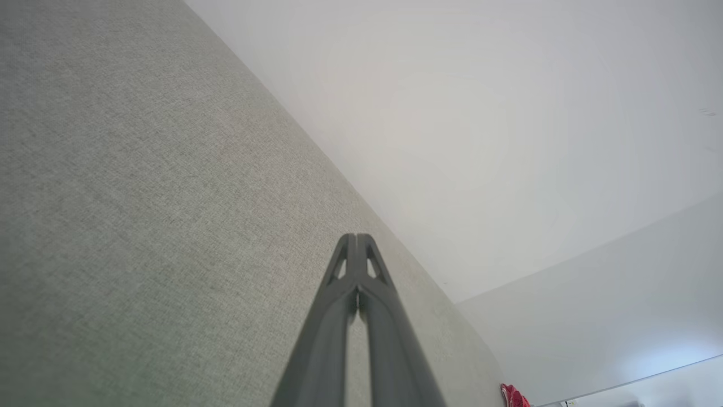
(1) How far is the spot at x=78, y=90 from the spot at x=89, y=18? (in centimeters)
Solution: around 10 cm
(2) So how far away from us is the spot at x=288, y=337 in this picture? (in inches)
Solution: around 8 in
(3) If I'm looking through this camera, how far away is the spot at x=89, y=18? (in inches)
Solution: around 9 in
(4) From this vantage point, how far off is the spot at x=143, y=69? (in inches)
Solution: around 9 in
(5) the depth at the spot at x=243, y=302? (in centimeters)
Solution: around 19 cm
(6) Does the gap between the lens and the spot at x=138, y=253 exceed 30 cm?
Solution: nope
